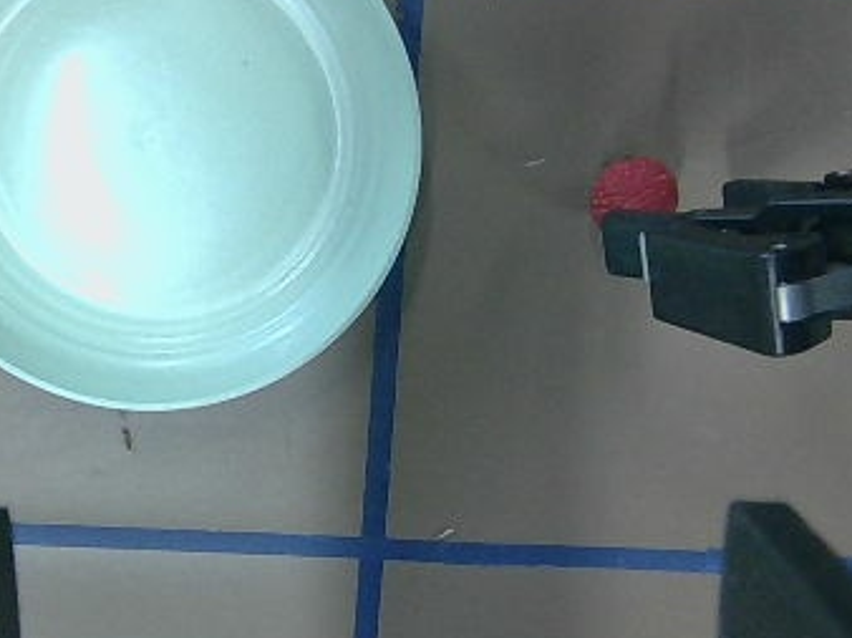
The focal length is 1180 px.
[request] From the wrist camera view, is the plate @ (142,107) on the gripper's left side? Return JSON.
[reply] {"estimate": true}
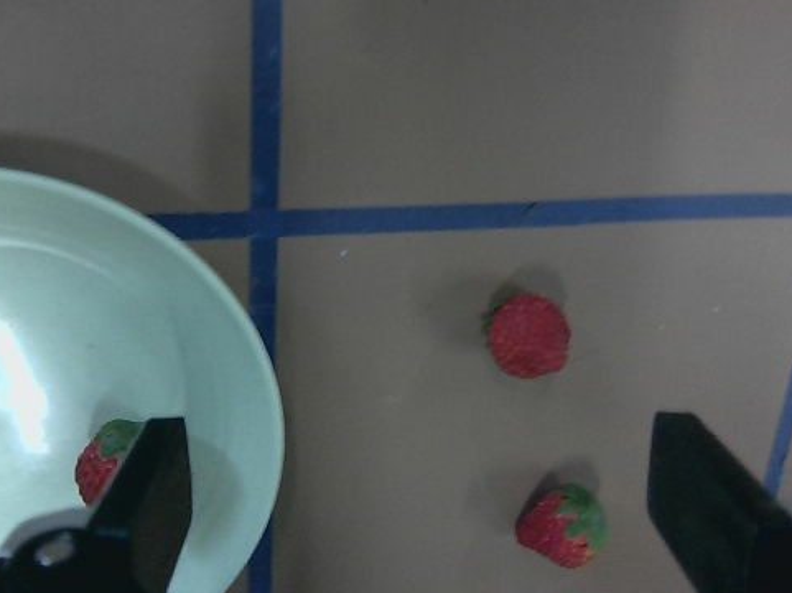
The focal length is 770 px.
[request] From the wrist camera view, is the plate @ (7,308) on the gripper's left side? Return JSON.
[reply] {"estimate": true}
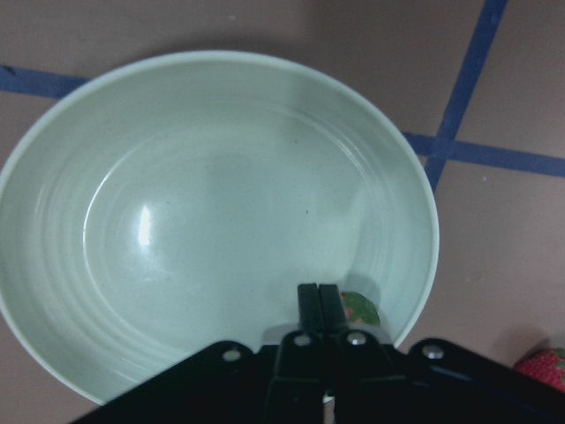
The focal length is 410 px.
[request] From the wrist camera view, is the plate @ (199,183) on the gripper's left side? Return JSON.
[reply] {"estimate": true}
